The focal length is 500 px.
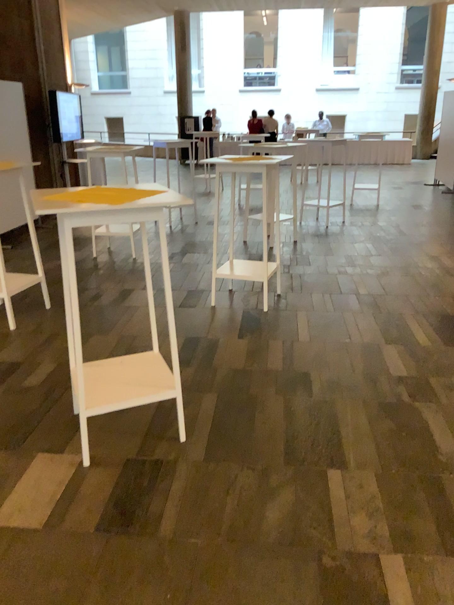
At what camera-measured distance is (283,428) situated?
8.48 ft

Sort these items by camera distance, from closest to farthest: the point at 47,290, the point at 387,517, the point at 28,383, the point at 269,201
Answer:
the point at 387,517 < the point at 28,383 < the point at 269,201 < the point at 47,290

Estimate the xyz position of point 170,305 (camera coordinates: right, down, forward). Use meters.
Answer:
(-0.25, 0.02, 2.21)

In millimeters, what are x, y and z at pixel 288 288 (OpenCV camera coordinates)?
(557, -114, 4633)

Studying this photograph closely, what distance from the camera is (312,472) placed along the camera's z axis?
7.40ft

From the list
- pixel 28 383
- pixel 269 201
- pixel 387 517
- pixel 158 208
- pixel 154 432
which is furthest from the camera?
pixel 269 201

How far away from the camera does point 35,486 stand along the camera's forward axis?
2186 mm

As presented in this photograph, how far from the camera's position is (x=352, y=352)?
134 inches

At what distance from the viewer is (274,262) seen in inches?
160

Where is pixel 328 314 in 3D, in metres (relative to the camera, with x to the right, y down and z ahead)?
(0.81, 0.11, 4.05)

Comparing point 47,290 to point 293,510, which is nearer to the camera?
point 293,510

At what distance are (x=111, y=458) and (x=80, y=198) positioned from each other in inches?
47.5

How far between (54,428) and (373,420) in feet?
5.41

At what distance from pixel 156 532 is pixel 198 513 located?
0.61 ft

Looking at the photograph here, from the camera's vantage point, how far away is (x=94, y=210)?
204 centimetres

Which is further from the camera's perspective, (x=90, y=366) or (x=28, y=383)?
(x=28, y=383)

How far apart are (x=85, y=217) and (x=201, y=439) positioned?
47.9 inches

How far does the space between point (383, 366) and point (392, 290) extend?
1504 millimetres

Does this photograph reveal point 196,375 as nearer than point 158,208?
No

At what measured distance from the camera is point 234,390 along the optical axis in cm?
295

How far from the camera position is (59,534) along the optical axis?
1938mm

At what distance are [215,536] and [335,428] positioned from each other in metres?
0.92

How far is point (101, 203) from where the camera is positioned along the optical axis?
2.12 m
